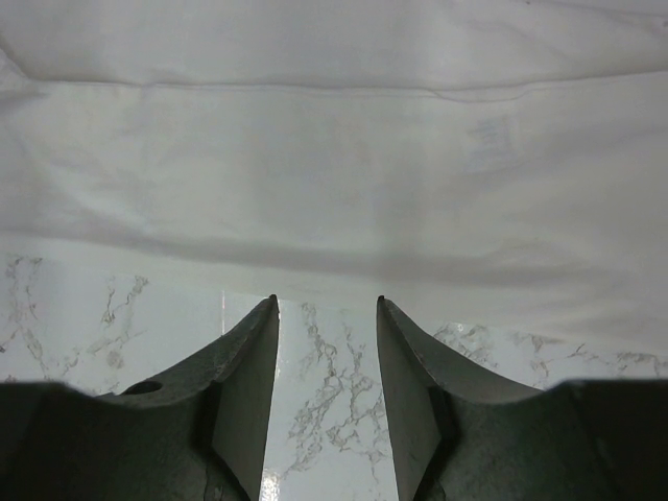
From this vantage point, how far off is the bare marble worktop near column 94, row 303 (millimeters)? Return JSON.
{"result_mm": 280}
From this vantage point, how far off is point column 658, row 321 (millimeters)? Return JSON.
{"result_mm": 219}
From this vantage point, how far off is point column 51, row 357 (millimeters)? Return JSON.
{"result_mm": 293}
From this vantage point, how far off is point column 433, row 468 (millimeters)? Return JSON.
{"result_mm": 68}
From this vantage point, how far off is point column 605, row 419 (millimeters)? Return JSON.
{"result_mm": 32}
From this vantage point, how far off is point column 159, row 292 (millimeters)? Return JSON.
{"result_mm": 269}
